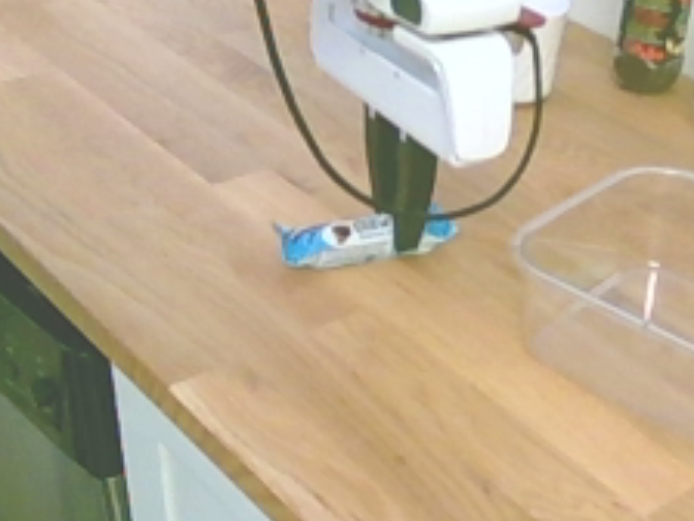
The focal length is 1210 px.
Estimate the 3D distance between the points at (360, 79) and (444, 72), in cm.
12.3
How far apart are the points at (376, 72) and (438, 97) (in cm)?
7.8
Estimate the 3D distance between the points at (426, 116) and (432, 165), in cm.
6.5
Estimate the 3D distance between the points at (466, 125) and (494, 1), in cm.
7.2
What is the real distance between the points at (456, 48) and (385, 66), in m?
0.08
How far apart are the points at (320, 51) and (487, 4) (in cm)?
18.8
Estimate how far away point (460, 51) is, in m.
0.70
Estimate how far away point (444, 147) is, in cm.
73.1
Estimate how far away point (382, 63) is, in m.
0.77
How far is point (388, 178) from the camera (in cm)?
83.8
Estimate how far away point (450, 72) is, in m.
0.69
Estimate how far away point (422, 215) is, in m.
0.83
